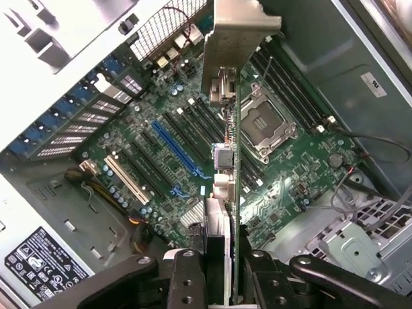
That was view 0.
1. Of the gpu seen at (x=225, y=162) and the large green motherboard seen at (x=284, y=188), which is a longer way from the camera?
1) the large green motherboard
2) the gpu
1
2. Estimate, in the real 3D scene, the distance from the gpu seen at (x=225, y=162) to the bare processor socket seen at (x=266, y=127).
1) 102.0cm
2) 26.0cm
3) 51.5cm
2
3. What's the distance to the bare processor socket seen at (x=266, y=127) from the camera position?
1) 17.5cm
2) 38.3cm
2
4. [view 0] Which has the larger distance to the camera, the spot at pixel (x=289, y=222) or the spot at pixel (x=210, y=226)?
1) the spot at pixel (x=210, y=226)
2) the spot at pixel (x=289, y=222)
2
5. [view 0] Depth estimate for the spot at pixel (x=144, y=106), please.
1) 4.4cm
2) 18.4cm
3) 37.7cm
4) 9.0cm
3
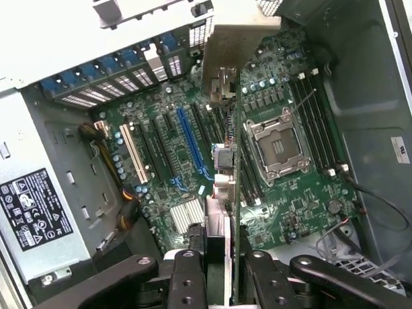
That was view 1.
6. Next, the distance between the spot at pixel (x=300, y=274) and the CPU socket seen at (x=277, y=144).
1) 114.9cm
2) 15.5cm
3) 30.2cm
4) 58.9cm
3
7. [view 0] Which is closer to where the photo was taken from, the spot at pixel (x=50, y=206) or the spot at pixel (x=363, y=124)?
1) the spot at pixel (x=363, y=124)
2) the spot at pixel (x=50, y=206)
2
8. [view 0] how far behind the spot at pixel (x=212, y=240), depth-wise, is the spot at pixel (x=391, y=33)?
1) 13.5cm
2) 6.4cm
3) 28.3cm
3
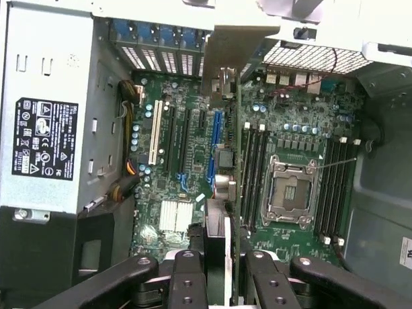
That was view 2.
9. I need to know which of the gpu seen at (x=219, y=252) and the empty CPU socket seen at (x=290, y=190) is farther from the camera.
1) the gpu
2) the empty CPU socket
2
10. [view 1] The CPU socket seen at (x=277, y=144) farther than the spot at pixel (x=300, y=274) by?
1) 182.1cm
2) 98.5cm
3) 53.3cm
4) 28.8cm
4
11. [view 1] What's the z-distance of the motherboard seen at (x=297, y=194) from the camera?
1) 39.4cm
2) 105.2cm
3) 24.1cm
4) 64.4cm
1
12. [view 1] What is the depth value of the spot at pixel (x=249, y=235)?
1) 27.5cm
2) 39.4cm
2
